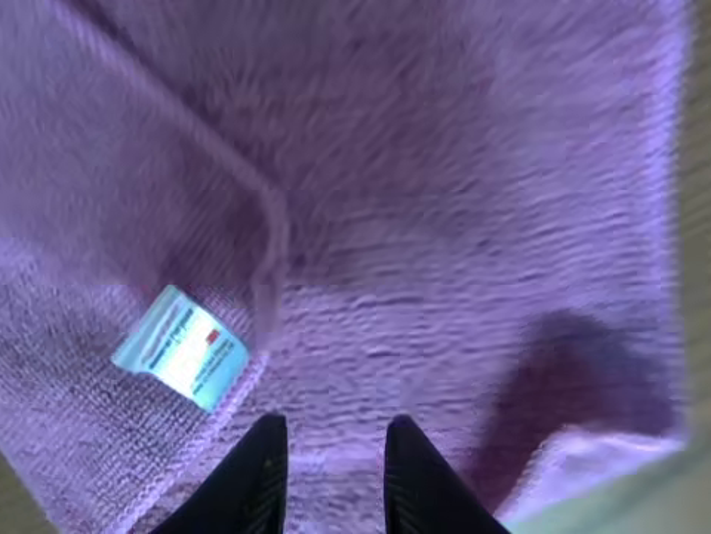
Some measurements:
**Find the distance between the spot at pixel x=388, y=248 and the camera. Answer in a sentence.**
I'd estimate 12.4 centimetres.

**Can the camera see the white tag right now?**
Yep

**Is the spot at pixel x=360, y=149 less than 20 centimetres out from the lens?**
Yep

